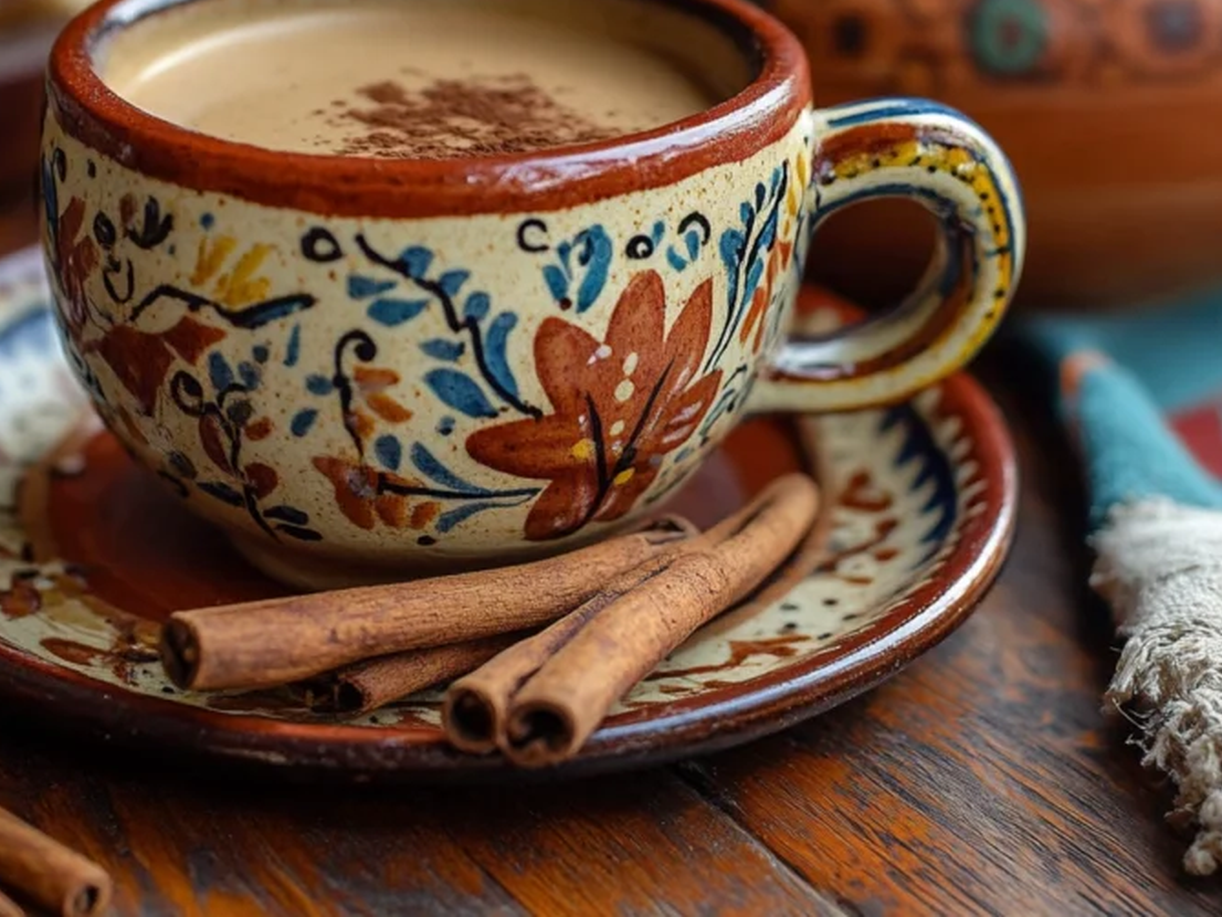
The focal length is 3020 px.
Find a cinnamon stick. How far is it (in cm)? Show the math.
Position in the image: (389, 616)
Opposite edges: (165, 662), (685, 537)
Apparent size = √((685 − 165)² + (662 − 537)²) = 535 px
Real size ≈ 6.4 cm
Depth = focal length × real size / apparent size = 3020 × 6.4 / 535 = 36.1 cm
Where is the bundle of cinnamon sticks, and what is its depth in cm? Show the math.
Position in the image: (503, 627)
Opposite edges: (178, 684), (795, 548)
Apparent size = √((795 − 178)² + (684 − 548)²) = 632 px
Real size ≈ 7.6 cm
Depth = focal length × real size / apparent size = 3020 × 7.6 / 632 = 36.3 cm
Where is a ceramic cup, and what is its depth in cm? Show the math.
Position in the image: (483, 276)
Opposite edges: (57, 305), (1021, 238)
Apparent size = √((1021 − 57)² + (305 − 238)²) = 966 px
Real size ≈ 11.9 cm
Depth = focal length × real size / apparent size = 3020 × 11.9 / 966 = 37.2 cm
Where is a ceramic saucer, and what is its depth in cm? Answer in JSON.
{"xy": [145, 559], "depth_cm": 40.8}
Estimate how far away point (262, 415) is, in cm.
36.9
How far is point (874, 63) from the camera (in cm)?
46.7
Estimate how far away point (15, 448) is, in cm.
43.7
